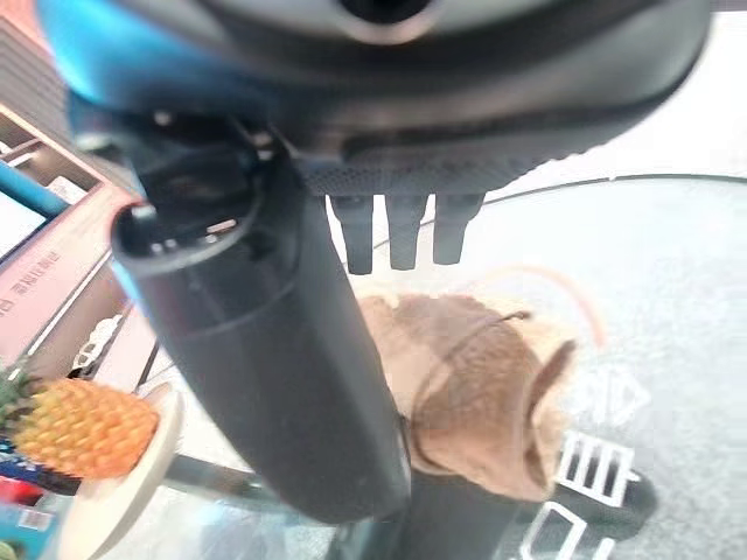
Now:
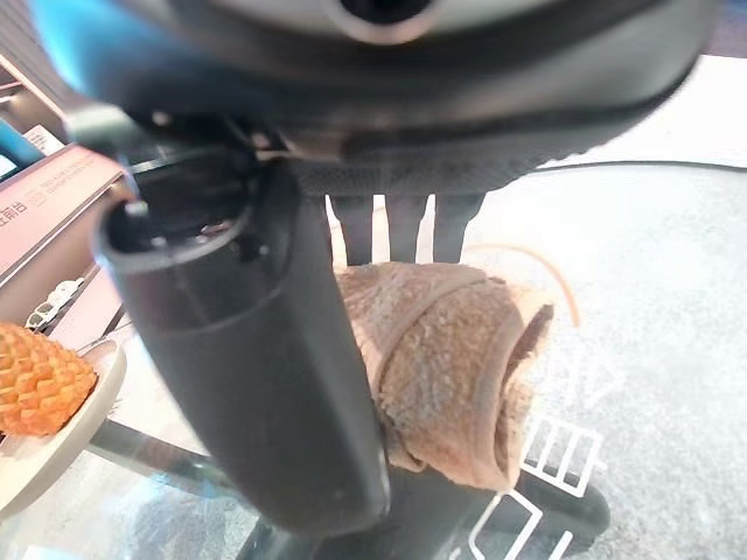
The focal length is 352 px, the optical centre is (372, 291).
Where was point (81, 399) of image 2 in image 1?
[147, 439]
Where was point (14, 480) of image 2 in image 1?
[101, 521]
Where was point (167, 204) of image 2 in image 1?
on the gripper
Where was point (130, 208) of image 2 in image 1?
on the gripper
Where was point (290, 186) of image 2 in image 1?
on the gripper
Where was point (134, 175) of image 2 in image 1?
on the gripper
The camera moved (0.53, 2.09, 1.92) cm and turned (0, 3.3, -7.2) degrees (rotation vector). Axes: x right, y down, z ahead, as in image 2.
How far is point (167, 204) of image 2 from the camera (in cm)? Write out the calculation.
In image 1: it moves with the camera, so can't triangulate
Estimated depth ≈ 5.5 cm
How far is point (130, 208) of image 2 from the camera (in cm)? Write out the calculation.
In image 1: it moves with the camera, so can't triangulate
Estimated depth ≈ 5.7 cm
